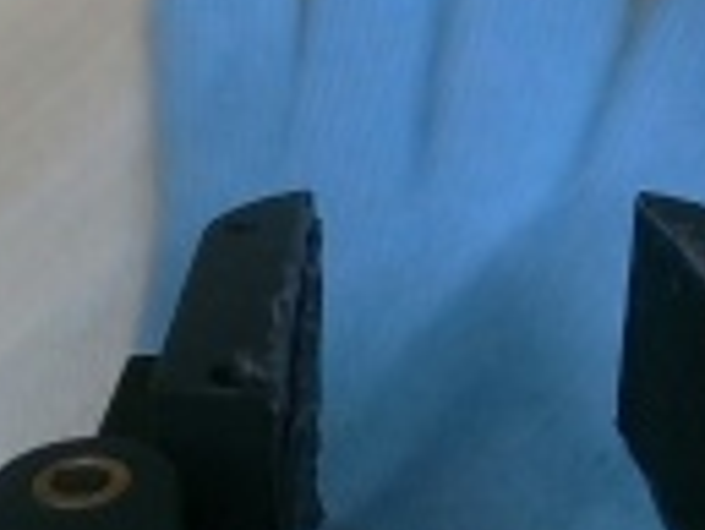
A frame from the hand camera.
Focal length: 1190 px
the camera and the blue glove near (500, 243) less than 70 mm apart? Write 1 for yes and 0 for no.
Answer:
0
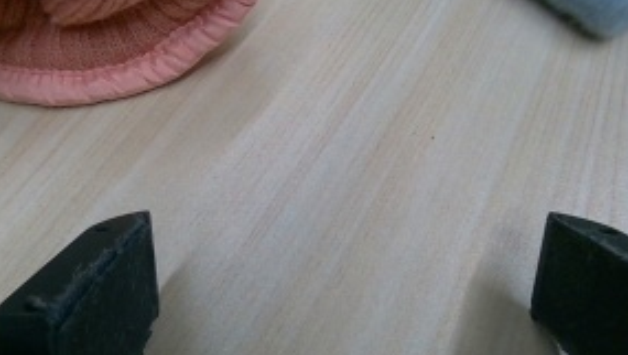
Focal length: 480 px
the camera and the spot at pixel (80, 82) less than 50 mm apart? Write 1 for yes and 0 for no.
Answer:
0
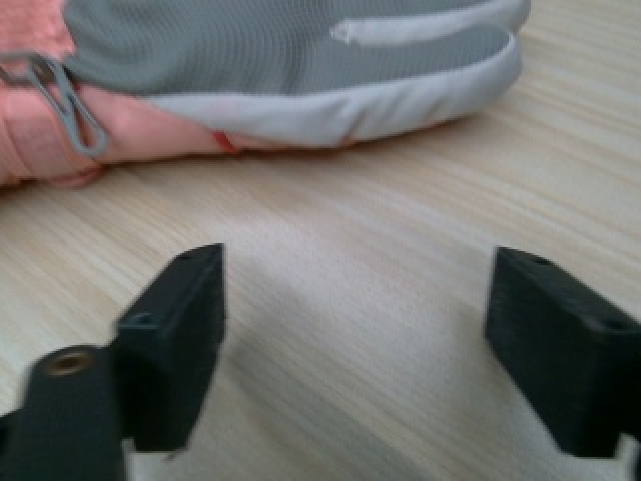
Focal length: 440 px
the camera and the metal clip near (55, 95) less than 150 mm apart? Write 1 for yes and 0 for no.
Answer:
1
